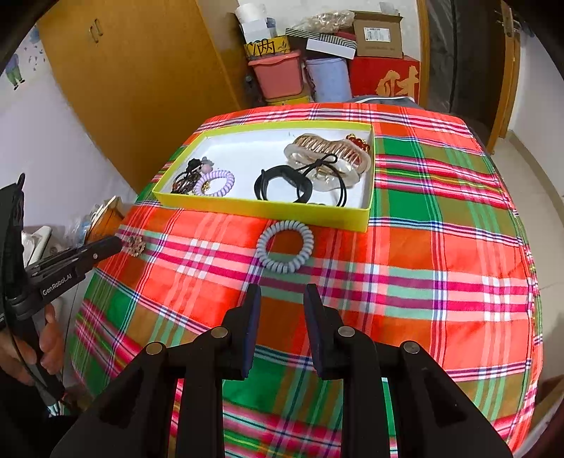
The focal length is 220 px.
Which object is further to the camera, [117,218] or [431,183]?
[117,218]

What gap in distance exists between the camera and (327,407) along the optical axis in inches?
4.65

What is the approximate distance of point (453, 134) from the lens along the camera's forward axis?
0.805 ft

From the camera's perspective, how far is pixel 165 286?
0.210m

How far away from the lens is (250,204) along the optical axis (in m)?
0.212

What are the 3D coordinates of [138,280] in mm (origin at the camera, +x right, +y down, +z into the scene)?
(-176, 55, 224)

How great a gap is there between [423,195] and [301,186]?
0.139 meters

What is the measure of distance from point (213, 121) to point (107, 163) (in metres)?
0.920

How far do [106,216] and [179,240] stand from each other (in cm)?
78.3

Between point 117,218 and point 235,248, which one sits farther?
point 117,218

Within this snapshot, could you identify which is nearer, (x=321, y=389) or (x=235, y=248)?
(x=321, y=389)

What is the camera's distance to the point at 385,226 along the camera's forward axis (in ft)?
0.623

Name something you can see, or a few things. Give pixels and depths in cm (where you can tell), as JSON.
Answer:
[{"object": "plaid-covered table", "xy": [440, 267], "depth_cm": 15.3}, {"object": "grey coil tie", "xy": [285, 250]}]

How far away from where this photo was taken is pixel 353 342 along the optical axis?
70mm

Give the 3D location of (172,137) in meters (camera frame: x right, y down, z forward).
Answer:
(-0.464, -0.426, 0.781)

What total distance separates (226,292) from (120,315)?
0.156 meters

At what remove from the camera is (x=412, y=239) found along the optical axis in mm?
175

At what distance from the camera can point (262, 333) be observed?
0.534 ft
